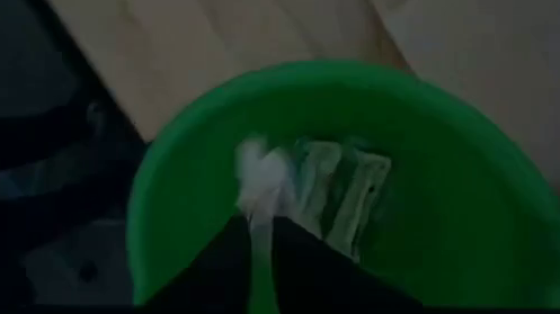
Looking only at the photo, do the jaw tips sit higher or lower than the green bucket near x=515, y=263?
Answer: higher
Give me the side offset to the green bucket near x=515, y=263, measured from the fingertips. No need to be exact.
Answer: right by 4 in
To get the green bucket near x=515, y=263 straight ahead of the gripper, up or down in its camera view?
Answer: down
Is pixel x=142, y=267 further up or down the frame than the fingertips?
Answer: down
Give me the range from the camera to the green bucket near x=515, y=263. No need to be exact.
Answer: 5 in
